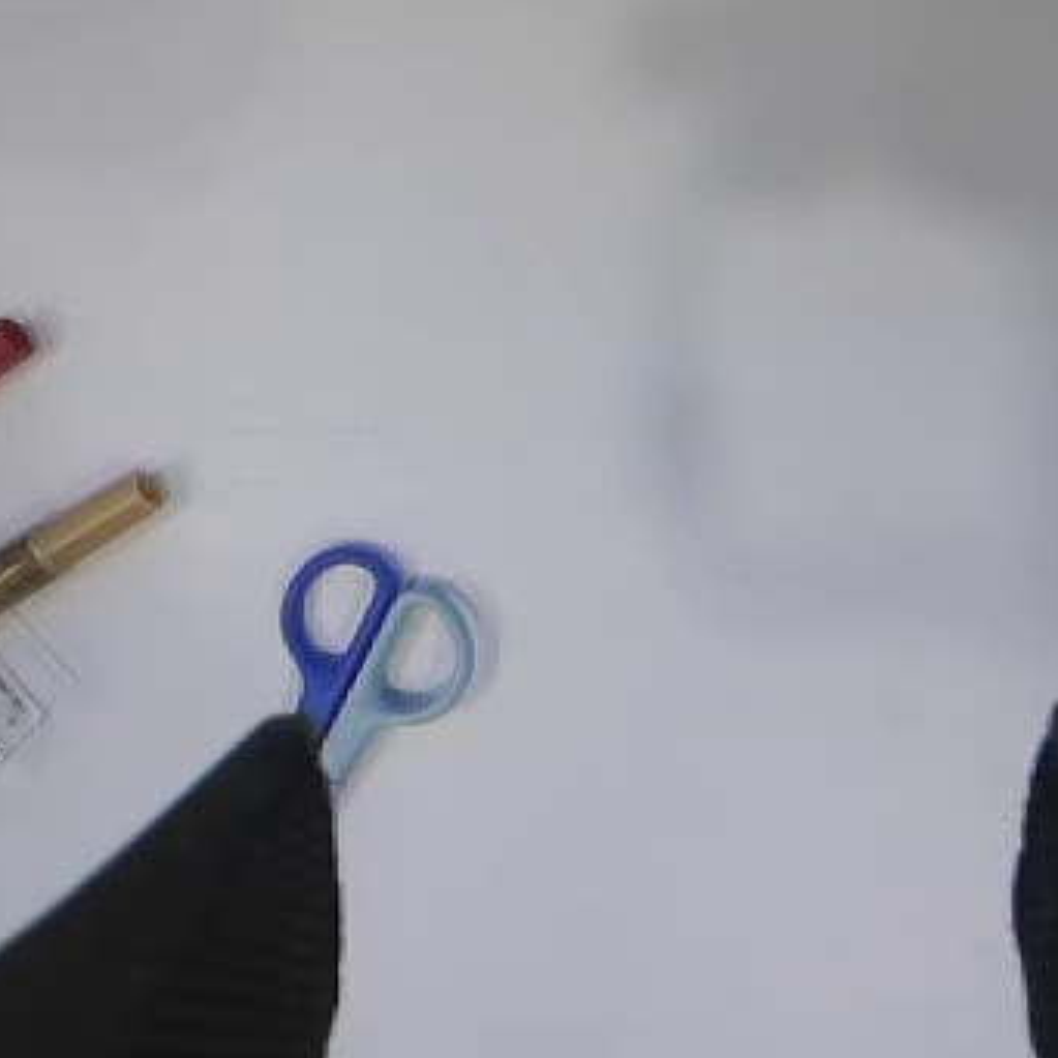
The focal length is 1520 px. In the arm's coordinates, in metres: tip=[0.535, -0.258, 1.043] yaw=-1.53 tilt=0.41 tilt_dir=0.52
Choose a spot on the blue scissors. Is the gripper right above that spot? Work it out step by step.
Blue scissors: pixel (355, 699)
Where the gripper would land: (853, 465)
Offset right in the image: about -0.126 m
Offset up in the image: about -0.059 m
Image right, in the arm's axes = (cos(yaw), sin(yaw)) = (cos(-1.53), sin(-1.53)) = (0.041, -0.999)
Image up, in the arm's axes = (-sin(yaw), cos(yaw)) = (0.999, 0.041)
Move = offset right * image right + offset up * image up = -0.126 * (0.041, -0.999) + (-0.059) * (0.999, 0.041) = (-0.064, 0.123) m
Target = tip + move = (0.535, -0.258) + (-0.064, 0.123) = (0.471, -0.135) m
Length of the move = sqrt((-0.064)^2 + 0.123^2) = 0.139 m
Lined up (within 0.02 m)? 0.139 >= 0.02, so no
